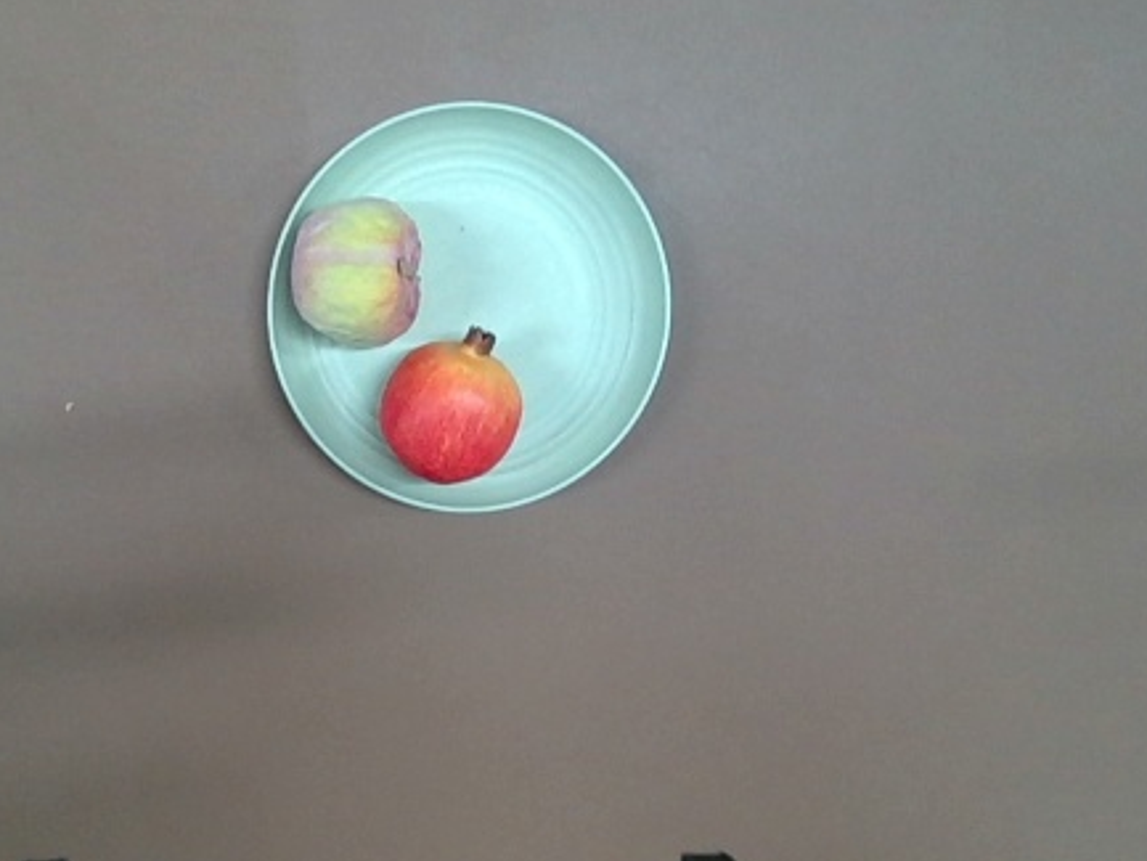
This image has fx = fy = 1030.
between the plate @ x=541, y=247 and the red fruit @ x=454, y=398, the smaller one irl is the red fruit.
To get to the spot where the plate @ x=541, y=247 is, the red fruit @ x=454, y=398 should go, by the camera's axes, 5.0 centimetres to the right, 9.1 centimetres up and 5.0 centimetres forward.
